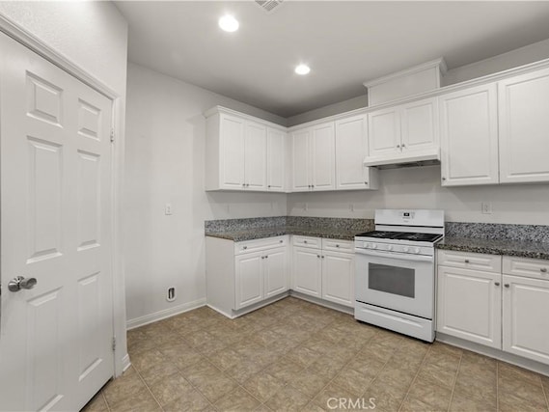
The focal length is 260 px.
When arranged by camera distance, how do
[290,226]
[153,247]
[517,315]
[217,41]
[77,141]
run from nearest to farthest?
[77,141]
[517,315]
[217,41]
[153,247]
[290,226]

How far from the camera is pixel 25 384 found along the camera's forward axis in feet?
4.26

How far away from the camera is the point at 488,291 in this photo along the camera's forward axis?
80.8 inches

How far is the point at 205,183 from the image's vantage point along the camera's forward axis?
3371mm

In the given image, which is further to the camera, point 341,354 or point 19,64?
point 341,354

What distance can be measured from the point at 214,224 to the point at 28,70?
2366mm

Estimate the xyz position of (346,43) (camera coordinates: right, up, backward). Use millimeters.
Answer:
(678, 1508, -2391)

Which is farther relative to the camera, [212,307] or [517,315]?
[212,307]

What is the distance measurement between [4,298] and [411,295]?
2803 mm

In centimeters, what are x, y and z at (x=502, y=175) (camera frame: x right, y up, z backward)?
(202, 27, -221)

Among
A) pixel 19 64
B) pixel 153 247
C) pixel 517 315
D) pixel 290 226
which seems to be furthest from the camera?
pixel 290 226

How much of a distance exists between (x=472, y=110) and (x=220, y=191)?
2892mm

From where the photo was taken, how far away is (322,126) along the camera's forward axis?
3512 mm

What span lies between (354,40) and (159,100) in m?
2.15

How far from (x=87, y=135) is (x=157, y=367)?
1773 millimetres

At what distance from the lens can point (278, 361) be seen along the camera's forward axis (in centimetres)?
213

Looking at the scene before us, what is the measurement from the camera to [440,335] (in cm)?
234

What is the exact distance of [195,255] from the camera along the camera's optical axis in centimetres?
327

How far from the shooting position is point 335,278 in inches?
121

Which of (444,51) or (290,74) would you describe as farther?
(290,74)

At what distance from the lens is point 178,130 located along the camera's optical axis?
3150mm

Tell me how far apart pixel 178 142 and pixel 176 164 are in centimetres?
27

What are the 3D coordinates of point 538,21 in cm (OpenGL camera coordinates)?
(216, 150, -203)
